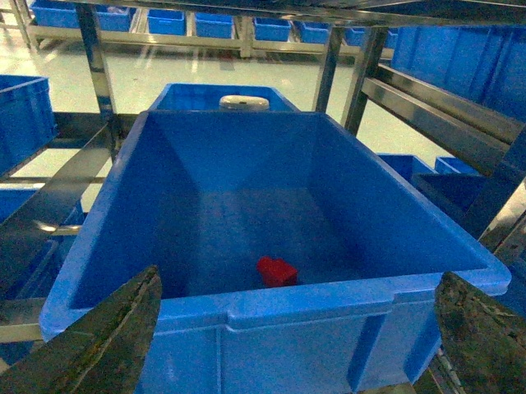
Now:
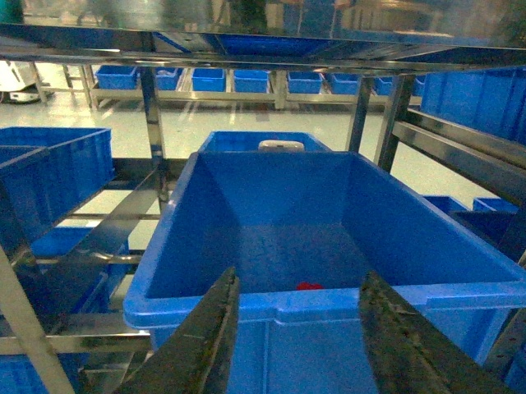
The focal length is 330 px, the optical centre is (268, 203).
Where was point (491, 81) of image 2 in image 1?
[466, 37]
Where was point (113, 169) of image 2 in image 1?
[56, 125]
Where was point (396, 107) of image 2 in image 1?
[367, 63]
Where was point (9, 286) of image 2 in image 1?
out of view
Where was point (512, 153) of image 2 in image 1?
[481, 118]
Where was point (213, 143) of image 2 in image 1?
[168, 97]
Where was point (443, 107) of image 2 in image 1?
[414, 63]
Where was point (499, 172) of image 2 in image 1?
[467, 138]
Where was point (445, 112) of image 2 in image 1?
[415, 69]
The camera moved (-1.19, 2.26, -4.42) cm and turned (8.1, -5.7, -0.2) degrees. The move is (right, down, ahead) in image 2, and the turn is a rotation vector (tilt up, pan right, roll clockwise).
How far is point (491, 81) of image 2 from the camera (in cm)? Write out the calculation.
Same point in image 1: (466, 37)
Lens distortion: small
With the camera's turn undone = (466, 37) rotated by (-8.1, 5.7, 0.2) degrees = (500, 84)
Parallax in x = 500 - 491 = 9 px, too small to triangulate
Depth ~ 80.8 cm
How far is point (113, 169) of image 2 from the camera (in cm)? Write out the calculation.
Same point in image 1: (56, 125)
Lens distortion: small
With the camera's turn undone = (56, 125) rotated by (-8.1, 5.7, 0.2) degrees = (104, 175)
Parallax in x = 104 - 113 = -9 px, too small to triangulate
Depth ~ 110.1 cm
